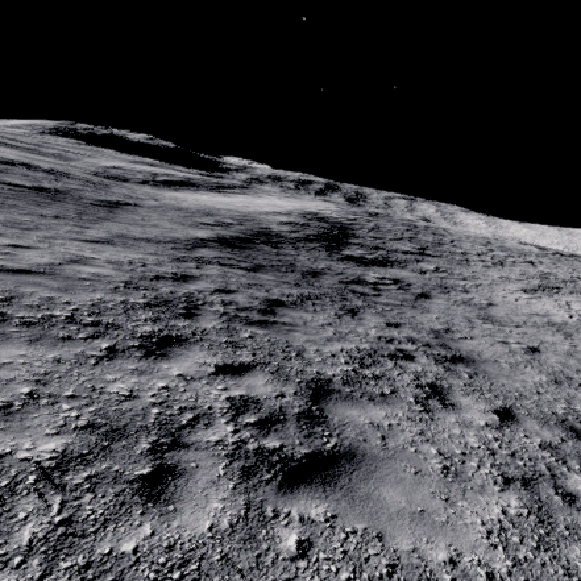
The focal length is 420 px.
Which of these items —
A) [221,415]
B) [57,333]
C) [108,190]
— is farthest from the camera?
[108,190]

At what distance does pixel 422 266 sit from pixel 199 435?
18632 mm

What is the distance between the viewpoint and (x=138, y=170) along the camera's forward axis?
139 feet

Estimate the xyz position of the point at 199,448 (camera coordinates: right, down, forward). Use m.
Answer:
(-0.77, 1.33, 3.63)

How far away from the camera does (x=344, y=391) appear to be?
5.66 m

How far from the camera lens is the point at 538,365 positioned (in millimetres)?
9795

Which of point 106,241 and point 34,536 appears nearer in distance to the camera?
point 34,536

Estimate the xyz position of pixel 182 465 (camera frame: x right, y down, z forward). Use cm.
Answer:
(-85, 137, 336)

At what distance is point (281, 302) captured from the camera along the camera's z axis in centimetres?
976

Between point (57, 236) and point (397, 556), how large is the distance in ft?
33.5

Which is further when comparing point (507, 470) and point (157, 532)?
point (507, 470)

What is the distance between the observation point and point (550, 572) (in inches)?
130

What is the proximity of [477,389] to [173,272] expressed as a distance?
22.1 feet

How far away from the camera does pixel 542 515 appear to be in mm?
4020

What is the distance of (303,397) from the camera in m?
5.16

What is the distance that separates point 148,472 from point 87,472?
16.2 inches

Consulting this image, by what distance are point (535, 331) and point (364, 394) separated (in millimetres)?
10284

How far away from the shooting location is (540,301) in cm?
1909

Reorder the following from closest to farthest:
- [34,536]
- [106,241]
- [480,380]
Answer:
[34,536], [480,380], [106,241]

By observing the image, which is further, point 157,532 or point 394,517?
point 394,517

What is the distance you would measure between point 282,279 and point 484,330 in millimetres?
5994

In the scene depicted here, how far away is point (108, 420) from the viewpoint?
3.66 metres

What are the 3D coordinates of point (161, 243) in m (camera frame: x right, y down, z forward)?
(-3.96, -1.47, 12.90)
